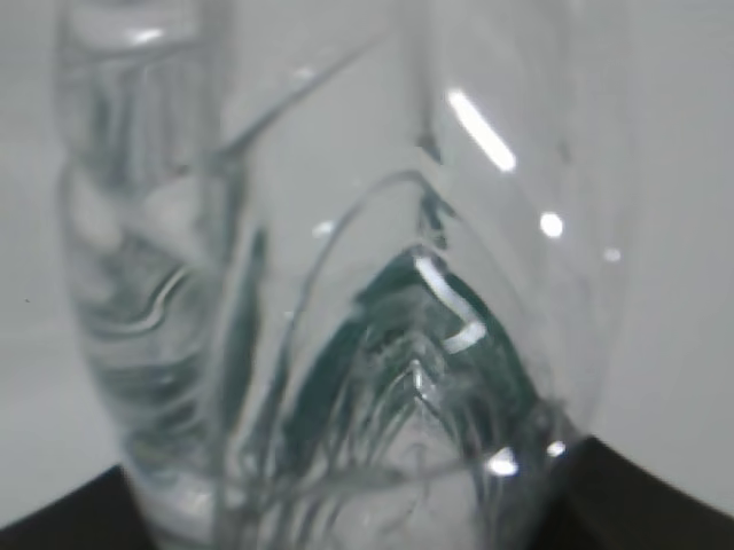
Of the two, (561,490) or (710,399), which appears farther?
(710,399)

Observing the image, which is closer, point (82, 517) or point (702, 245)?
point (82, 517)

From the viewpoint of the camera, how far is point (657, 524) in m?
0.06

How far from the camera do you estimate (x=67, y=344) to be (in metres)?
0.26

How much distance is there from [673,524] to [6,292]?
0.793 ft

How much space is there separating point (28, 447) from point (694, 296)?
385 mm

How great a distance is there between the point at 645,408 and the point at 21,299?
366 millimetres

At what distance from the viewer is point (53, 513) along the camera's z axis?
6.5cm

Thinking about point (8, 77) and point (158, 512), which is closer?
point (158, 512)

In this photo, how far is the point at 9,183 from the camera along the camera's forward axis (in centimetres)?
21.8

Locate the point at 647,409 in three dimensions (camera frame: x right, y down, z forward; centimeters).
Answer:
(18.4, 10.3, 37.7)

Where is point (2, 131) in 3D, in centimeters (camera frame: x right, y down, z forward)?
(-13.7, -4.6, 21.2)

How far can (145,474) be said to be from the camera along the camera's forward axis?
0.08m

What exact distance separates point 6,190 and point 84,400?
112mm

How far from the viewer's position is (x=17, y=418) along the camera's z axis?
0.798 ft

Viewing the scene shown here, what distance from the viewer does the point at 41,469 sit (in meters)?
0.26

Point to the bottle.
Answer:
(345, 287)

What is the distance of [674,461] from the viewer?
1.222 feet
